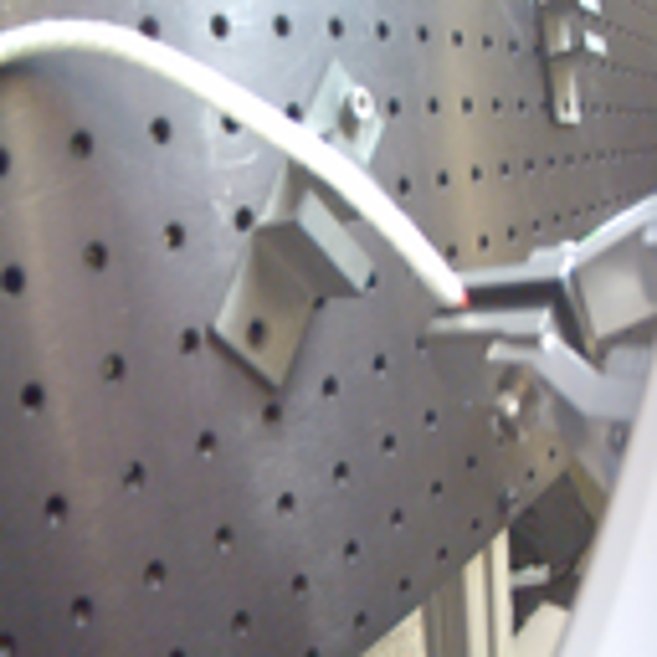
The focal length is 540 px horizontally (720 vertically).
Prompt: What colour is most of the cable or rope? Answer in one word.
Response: White

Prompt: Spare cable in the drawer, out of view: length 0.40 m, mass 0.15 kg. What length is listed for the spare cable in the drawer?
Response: 0.40 m

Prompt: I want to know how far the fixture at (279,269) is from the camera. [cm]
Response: 17.8

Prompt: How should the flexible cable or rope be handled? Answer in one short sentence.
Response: Grip it gently near its end and guide it slowly so it doesn't kink or snag.

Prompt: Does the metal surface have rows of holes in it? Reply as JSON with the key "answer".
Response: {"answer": "yes"}

